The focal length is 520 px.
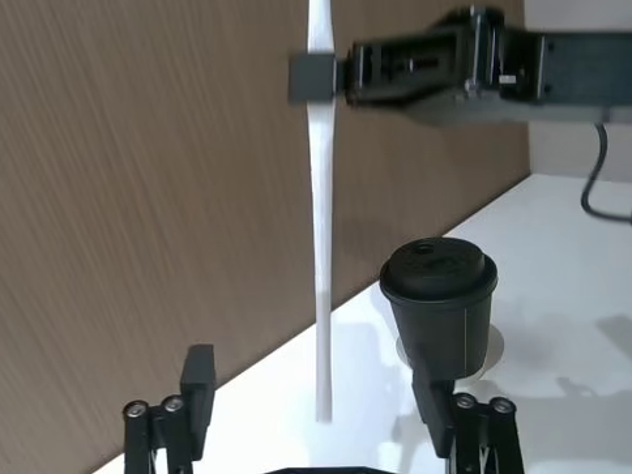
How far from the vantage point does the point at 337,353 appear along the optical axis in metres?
0.491

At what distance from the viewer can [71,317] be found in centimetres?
38.1

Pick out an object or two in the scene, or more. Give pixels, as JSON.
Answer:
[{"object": "straw", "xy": [324, 332]}]

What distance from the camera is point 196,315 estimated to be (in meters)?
0.455

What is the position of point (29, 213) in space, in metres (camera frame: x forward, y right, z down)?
(0.349, -0.199, -0.016)

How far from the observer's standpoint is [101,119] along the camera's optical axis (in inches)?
14.55

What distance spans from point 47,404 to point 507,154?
652 millimetres

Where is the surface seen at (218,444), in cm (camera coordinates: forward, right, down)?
(41.4, -8.0, 17.2)

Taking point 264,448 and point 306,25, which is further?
point 306,25

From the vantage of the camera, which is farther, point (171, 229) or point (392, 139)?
point (392, 139)

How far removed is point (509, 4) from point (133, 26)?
511mm

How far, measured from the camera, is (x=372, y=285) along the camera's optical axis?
0.593 metres

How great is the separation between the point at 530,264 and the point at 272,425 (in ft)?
1.104

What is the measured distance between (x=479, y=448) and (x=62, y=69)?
34.5cm

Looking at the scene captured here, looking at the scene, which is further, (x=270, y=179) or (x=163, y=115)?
(x=270, y=179)

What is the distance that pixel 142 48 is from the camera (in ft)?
1.246

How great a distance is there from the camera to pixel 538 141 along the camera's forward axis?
2.523ft

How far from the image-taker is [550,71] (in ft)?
0.586
